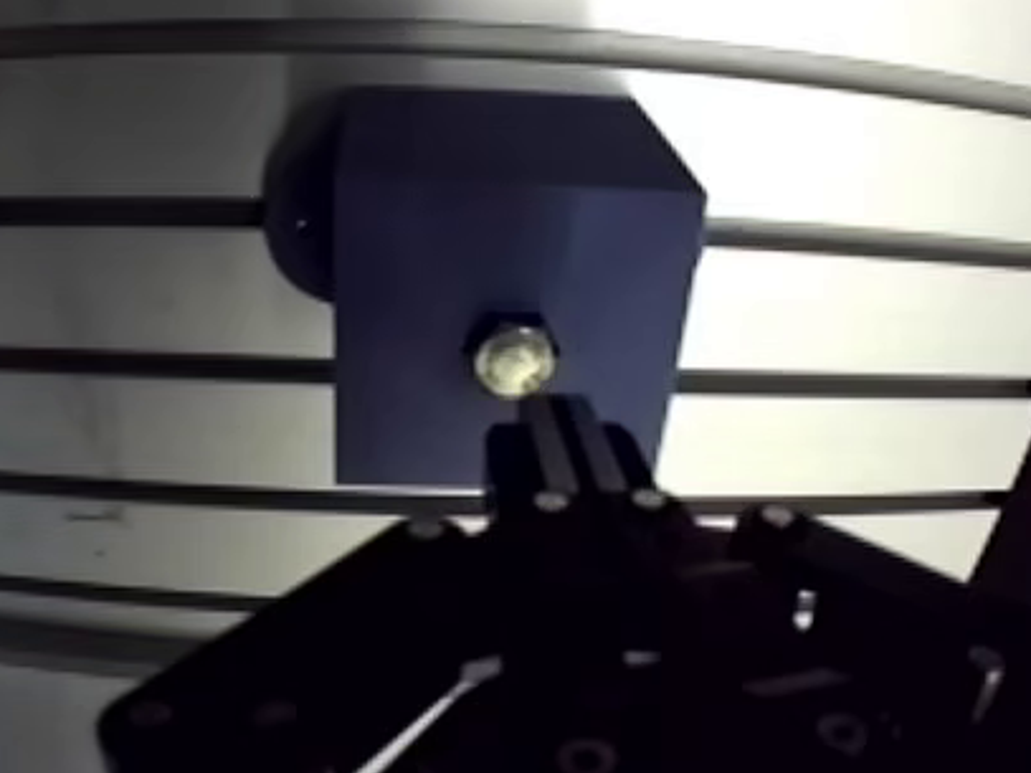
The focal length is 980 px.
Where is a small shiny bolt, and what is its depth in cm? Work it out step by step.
Pixel: (515, 361)
Edges: (474, 361), (556, 361)
Apparent span = 556 − 474 = 82 px
True span ≈ 1.7 cm
Depth = focal length × true span / apparent span = 980 × 1.7 / 82 = 20.3 cm
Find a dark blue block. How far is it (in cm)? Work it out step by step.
Pixel: (520, 198)
Edges: (335, 286), (690, 286)
Apparent span = 690 − 335 = 355 px
True span ≈ 7.3 cm
Depth = focal length × true span / apparent span = 980 × 7.3 / 355 = 20.2 cm
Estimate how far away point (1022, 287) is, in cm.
26.9
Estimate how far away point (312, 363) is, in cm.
29.6
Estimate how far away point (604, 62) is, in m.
0.246
